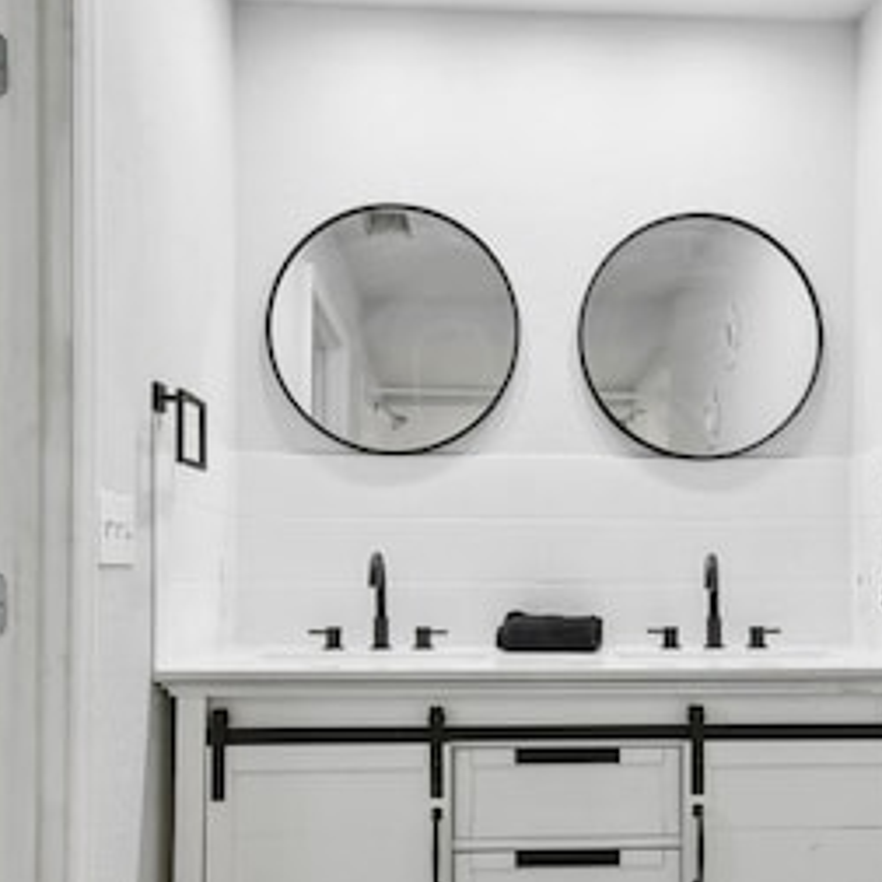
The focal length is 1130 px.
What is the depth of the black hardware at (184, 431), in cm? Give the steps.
Edge pixels: (180, 386), (180, 466)
Real size ≈ 15.7 cm
Apparent size = 466 - 386 = 80 px
Distance from the camera = focal length * real size / apparent size = 1130 * 15.7 / 80 = 221.8 cm
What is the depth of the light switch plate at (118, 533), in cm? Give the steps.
Edge pixels: (117, 491), (116, 567)
Real size ≈ 12.2 cm
Apparent size = sqrt((117 - 116)^2 + (567 - 491)^2) = 76 px
Distance from the camera = focal length * real size / apparent size = 1130 * 12.2 / 76 = 181.4 cm
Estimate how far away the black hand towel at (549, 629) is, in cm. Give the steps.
Edge pixels: (495, 631), (603, 632)
Real size ≈ 24.4 cm
Apparent size = sqrt((603 - 495)^2 + (632 - 631)^2) = 108 px
Distance from the camera = focal length * real size / apparent size = 1130 * 24.4 / 108 = 255.3 cm
